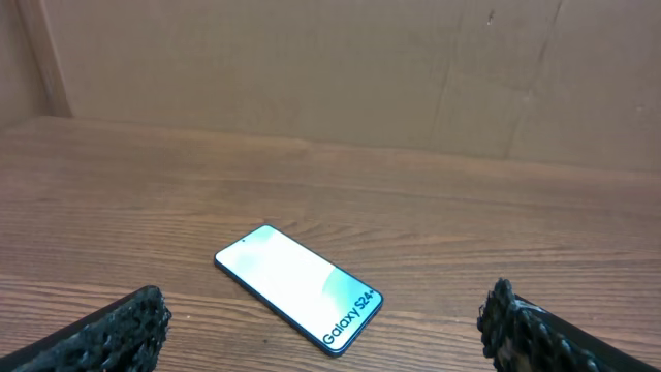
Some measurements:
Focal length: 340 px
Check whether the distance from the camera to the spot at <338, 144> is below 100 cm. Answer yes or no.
Yes.

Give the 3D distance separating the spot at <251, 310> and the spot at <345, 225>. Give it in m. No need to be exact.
0.16 m.

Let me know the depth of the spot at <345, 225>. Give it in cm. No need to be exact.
40 cm.

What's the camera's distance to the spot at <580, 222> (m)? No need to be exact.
0.45 m.

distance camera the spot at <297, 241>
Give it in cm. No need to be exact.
37 cm.

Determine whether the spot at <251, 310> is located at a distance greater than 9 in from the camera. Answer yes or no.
Yes.

